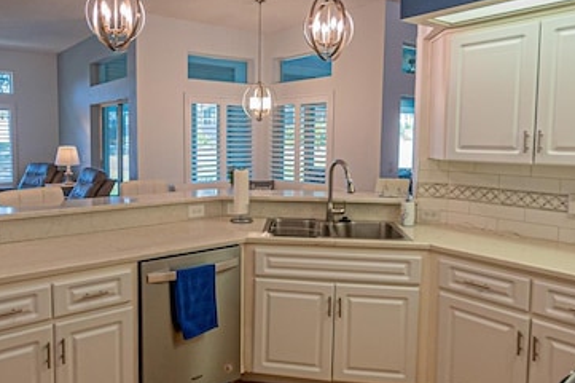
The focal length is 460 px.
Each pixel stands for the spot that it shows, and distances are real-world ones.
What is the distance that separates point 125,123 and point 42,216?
445cm

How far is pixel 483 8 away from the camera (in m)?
2.38

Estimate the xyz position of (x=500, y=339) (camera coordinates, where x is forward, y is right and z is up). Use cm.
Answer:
(242, 100, -70)

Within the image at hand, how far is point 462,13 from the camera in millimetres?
2447

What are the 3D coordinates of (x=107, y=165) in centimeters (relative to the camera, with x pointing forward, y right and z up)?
(736, -302, 44)

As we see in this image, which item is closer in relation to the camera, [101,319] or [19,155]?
[101,319]

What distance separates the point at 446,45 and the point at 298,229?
1430 mm

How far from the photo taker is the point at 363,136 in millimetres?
5945

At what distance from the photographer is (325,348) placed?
2.72 metres

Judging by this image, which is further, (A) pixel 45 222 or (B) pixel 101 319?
(A) pixel 45 222

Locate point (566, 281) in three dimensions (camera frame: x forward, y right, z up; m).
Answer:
(2.21, 1.19, -0.38)

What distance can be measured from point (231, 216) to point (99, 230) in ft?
3.12

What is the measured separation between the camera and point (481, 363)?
251 centimetres

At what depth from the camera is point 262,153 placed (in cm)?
722

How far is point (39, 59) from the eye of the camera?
26.2 ft

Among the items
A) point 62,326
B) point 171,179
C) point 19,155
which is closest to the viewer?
point 62,326

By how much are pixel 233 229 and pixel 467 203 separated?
148 cm

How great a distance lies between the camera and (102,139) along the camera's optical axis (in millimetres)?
7304

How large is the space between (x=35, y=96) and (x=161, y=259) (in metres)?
7.35

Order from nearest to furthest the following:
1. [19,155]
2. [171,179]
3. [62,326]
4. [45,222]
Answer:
1. [62,326]
2. [45,222]
3. [171,179]
4. [19,155]

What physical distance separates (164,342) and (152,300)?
0.25 m

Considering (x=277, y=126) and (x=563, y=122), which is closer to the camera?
(x=563, y=122)

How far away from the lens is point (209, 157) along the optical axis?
6.63 m
